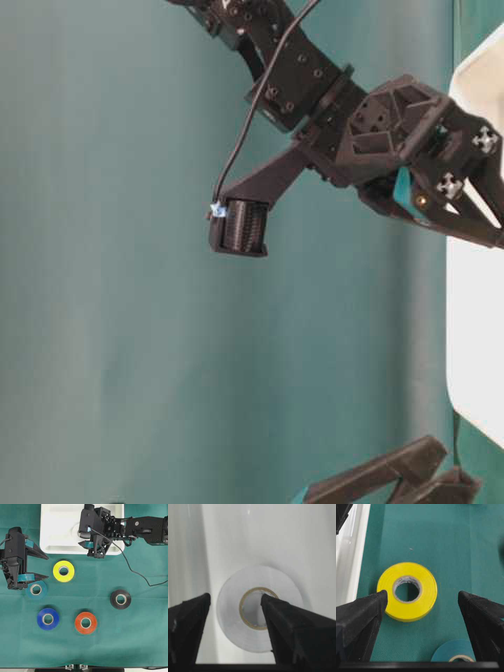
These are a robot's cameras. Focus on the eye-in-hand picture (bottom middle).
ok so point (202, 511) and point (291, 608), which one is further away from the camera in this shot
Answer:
point (202, 511)
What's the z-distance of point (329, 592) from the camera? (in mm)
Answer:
231
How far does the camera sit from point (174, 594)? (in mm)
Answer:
173
